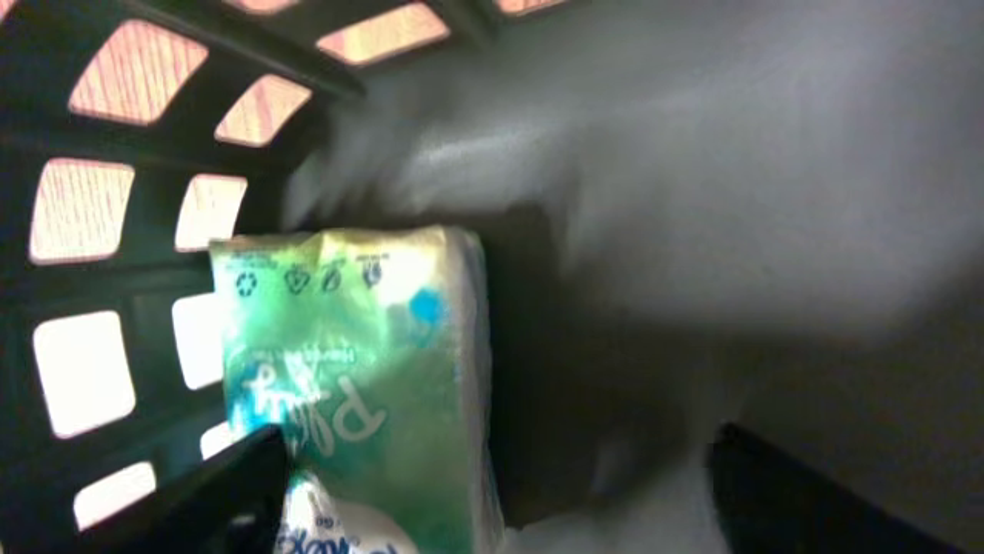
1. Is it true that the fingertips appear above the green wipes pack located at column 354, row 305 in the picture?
no
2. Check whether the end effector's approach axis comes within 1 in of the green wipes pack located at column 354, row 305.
no
